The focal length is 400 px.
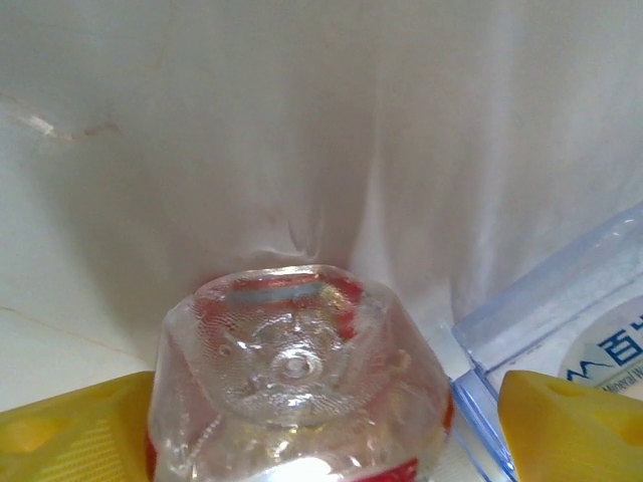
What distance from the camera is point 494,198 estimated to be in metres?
0.11

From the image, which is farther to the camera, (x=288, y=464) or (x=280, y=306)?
(x=280, y=306)

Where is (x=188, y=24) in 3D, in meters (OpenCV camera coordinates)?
(-0.026, -0.041, 0.075)

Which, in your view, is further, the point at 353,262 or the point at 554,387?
the point at 353,262

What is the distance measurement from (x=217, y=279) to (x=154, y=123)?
4.2 cm

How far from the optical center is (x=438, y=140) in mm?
99

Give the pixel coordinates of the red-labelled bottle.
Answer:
(292, 373)

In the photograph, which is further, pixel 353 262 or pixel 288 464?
pixel 353 262

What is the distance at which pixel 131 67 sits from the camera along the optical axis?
0.08 metres

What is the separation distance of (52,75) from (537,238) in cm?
13.2

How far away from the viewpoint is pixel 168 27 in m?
0.07

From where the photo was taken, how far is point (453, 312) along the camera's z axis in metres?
0.13

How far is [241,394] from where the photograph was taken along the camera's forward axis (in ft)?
0.25

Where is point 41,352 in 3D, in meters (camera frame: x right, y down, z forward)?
(-0.074, 0.030, 0.104)

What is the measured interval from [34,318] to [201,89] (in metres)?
0.07

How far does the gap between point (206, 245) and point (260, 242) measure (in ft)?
0.04

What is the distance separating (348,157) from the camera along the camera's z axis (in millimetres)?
96

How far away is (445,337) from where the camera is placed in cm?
12.9
